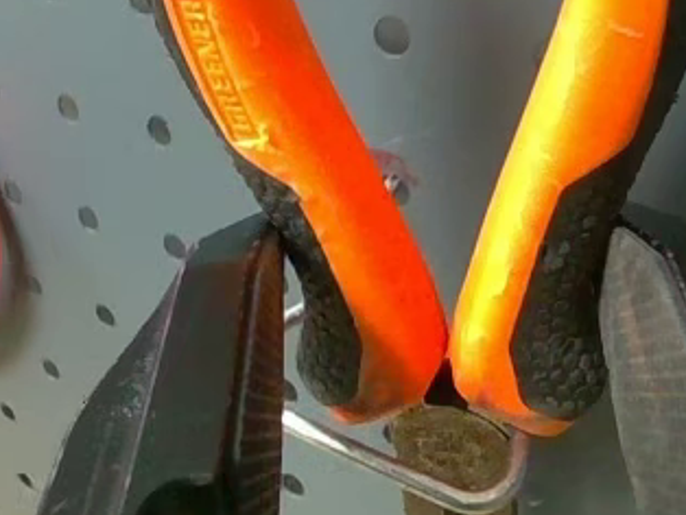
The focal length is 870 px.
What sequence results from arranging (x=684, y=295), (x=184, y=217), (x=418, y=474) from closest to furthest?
(x=684, y=295)
(x=418, y=474)
(x=184, y=217)

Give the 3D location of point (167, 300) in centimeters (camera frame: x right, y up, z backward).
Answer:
(-1.6, -0.4, -7.9)

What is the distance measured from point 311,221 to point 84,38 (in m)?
0.093

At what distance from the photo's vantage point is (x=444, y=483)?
0.361ft

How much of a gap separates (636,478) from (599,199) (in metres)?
0.029

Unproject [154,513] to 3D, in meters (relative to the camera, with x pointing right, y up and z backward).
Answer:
(-0.013, -0.018, -0.063)

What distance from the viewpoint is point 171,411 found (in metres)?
0.068

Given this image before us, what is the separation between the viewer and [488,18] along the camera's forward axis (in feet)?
0.376

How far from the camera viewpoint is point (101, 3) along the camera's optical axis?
5.90 inches

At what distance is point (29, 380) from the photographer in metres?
0.220

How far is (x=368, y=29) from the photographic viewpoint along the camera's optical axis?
0.416 feet

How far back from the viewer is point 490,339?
0.292 ft

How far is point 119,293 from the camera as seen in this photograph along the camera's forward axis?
18.4 cm

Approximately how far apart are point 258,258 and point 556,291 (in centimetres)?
2.9

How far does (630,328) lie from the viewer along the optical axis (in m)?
0.086

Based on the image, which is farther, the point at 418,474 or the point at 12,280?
the point at 12,280

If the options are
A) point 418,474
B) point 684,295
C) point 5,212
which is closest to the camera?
point 684,295

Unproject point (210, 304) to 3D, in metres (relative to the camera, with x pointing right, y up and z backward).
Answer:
(-0.012, -0.004, -0.077)

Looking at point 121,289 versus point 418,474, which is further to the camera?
point 121,289

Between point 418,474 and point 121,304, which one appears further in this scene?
point 121,304

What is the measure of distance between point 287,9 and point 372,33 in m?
0.053
